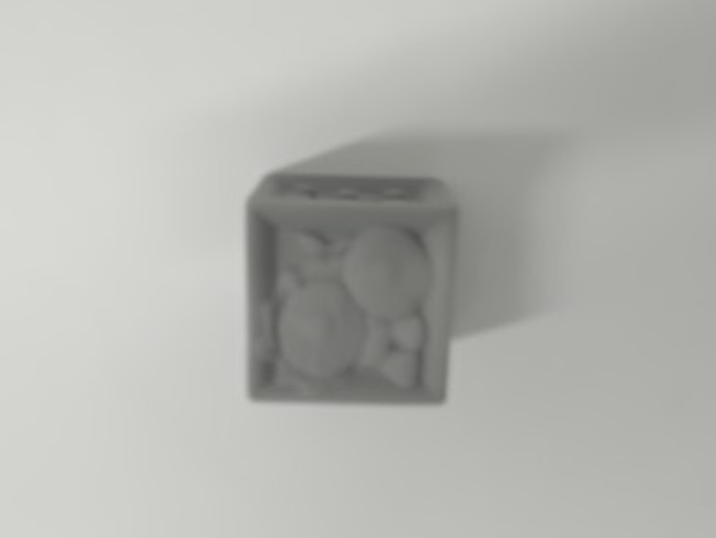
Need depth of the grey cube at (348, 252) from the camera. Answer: It's roughly 24.1 centimeters from the lens.
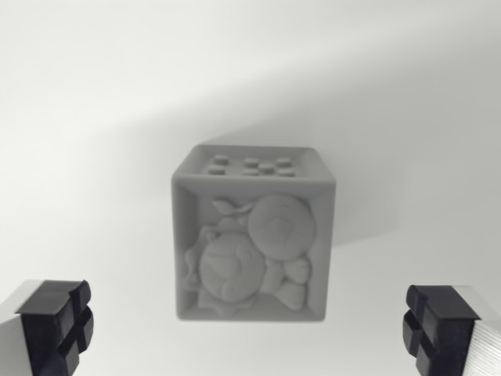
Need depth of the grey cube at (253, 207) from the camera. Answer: It's roughly 13.2 centimeters from the lens.
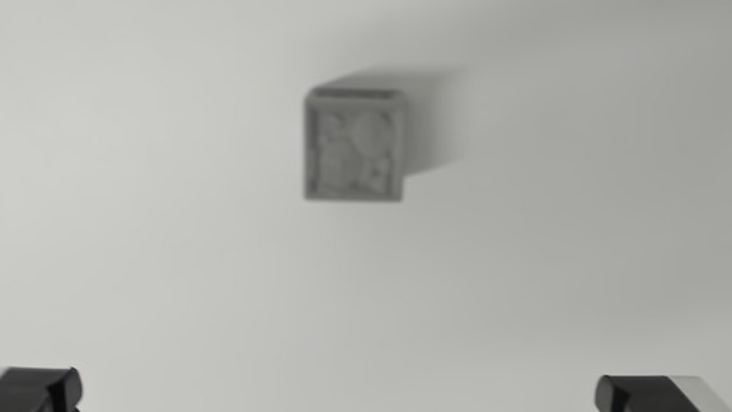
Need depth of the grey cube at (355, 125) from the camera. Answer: It's roughly 33.3 centimeters from the lens.
